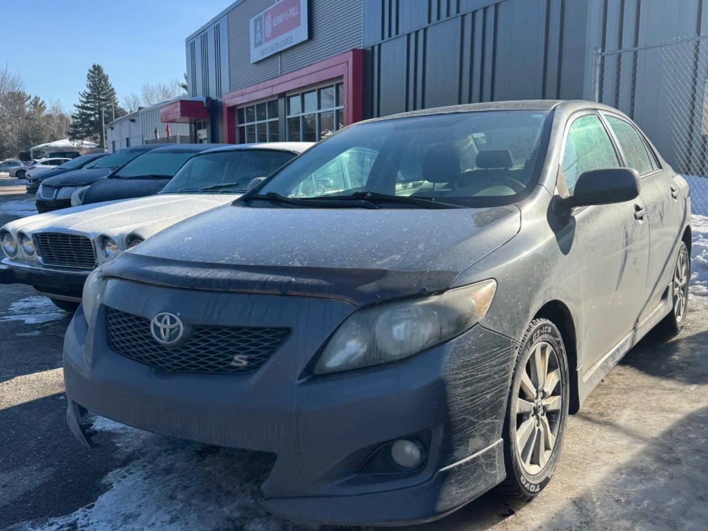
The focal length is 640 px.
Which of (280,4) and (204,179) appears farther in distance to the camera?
(280,4)

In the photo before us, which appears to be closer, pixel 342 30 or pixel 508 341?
pixel 508 341

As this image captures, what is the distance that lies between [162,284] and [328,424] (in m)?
0.84

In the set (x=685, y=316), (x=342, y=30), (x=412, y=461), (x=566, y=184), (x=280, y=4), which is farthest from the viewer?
(x=280, y=4)

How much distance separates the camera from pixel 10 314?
595 centimetres

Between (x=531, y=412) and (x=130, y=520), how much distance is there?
1594 mm

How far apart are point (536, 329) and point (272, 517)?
4.05ft

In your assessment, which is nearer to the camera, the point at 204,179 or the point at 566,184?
the point at 566,184

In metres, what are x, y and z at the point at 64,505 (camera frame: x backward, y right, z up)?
(-2.62, -1.18, -0.98)

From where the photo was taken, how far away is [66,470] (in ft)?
9.62

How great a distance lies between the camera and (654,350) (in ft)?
14.5

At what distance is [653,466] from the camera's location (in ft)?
9.19

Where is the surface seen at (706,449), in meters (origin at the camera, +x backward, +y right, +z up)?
(-2.94, 1.61, -0.84)

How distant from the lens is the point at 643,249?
3562 millimetres

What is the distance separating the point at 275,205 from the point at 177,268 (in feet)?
3.19

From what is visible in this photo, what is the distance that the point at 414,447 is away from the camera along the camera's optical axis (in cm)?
200

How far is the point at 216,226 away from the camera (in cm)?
292

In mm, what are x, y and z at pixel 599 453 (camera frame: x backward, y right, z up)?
(-2928, 1116, -857)

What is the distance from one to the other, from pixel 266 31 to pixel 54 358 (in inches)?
734

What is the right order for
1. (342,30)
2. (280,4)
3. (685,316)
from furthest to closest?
(280,4) → (342,30) → (685,316)

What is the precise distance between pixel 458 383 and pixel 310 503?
0.60 meters

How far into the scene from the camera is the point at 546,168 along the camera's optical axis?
287 cm

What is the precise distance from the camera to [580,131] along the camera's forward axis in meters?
3.36
